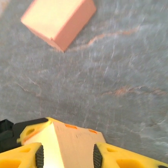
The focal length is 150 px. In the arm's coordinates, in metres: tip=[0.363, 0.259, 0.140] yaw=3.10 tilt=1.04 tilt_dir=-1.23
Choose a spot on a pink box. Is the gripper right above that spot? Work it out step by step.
Pink box: pixel (58, 17)
Going straight down, the gripper lands at: (121, 159)
Error right in the image ~ -0.062 m
Error up in the image ~ 0.240 m
Image right, in the arm's axes = (cos(yaw), sin(yaw)) = (cos(3.10), sin(3.10)) = (-0.999, 0.042)
Image up, in the arm's axes = (-sin(yaw), cos(yaw)) = (-0.042, -0.999)
Move = error right * image right + error up * image up = -0.062 * (-0.999, 0.042) + 0.240 * (-0.042, -0.999) = (0.052, -0.242) m
Goal = tip + move = (0.363, 0.259) + (0.052, -0.242) = (0.415, 0.017) m
Length of the move = sqrt(0.052**2 + (-0.242)**2) = 0.248 m
Lined up (within 0.02 m)? 0.248 >= 0.02, so no
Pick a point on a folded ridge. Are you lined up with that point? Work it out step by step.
Folded ridge: pixel (59, 150)
Going straight down, the gripper lands at: (121, 159)
Error right in the image ~ -0.018 m
Error up in the image ~ 0.002 m
Image right, in the arm's axes = (cos(yaw), sin(yaw)) = (cos(3.10), sin(3.10)) = (-0.999, 0.042)
Image up, in the arm's axes = (-sin(yaw), cos(yaw)) = (-0.042, -0.999)
Move = error right * image right + error up * image up = -0.018 * (-0.999, 0.042) + 0.002 * (-0.042, -0.999) = (0.018, -0.003) m
Goal = tip + move = (0.363, 0.259) + (0.018, -0.003) = (0.381, 0.256) m
Length of the move = sqrt(0.018**2 + (-0.003)**2) = 0.018 m
Lined up (within 0.02 m)? 0.018 < 0.02, so yes
